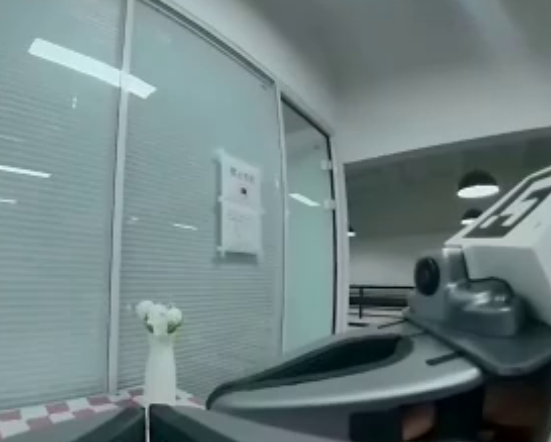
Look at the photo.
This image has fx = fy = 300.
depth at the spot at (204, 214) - 124 centimetres
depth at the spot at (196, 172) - 123 centimetres
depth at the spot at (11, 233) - 58 centimetres
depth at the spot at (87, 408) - 62 centimetres
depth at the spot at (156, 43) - 113 centimetres
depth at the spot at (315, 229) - 227 centimetres
